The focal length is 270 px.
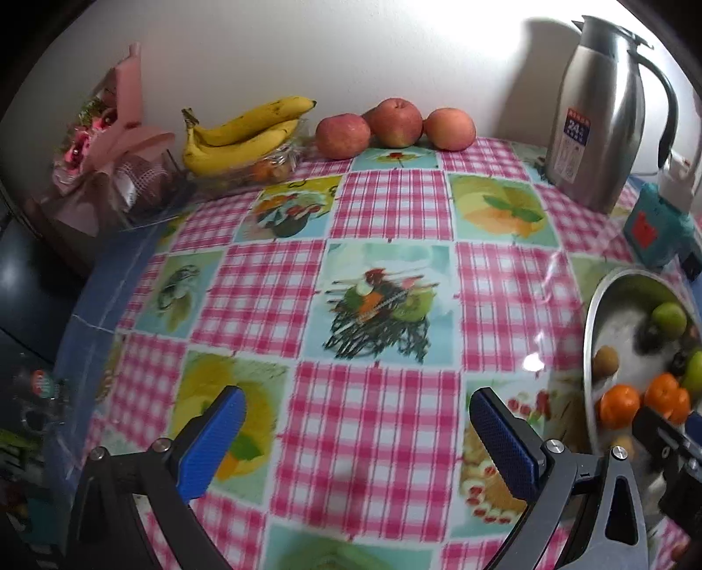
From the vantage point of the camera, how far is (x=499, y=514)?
0.13 m

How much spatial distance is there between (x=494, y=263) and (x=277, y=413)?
22.9cm

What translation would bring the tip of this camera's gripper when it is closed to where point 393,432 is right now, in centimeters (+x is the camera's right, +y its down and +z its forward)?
(2.7, 5.1, 4.3)

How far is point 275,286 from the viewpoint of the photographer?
0.836 ft

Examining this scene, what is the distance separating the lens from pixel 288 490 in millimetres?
160

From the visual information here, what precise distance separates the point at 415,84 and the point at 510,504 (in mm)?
514

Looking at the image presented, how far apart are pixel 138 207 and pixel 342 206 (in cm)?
45.7

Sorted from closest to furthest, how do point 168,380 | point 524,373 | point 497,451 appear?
point 497,451 < point 524,373 < point 168,380

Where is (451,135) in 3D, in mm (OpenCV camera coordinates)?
(135, -244, 305)

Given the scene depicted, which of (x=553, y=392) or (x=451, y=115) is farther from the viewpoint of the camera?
(x=451, y=115)

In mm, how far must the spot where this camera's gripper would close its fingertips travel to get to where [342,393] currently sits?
70

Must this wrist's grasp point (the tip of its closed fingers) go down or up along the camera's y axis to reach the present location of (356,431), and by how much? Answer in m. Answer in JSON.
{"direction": "down", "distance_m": 0.052}

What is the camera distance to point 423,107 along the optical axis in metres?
0.33

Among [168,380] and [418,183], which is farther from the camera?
[418,183]

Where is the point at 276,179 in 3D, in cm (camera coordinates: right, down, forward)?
(-11.5, -18.7, 34.5)

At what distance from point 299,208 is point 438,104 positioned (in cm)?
28.7

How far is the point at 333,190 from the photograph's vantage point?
0.31 m

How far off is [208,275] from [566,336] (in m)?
0.37

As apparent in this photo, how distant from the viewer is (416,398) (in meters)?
0.18

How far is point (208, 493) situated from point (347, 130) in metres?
0.44

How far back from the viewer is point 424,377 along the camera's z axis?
189mm

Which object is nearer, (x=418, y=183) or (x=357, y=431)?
(x=357, y=431)

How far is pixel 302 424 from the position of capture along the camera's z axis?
18.6 cm

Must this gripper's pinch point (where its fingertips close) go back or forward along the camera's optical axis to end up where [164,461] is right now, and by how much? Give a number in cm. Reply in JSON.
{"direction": "back", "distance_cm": 7.5}

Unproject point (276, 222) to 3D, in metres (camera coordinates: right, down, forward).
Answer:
(-0.095, -0.104, 0.301)

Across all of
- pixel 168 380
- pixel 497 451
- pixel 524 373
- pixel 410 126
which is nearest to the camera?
pixel 497 451

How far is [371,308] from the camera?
0.23 m
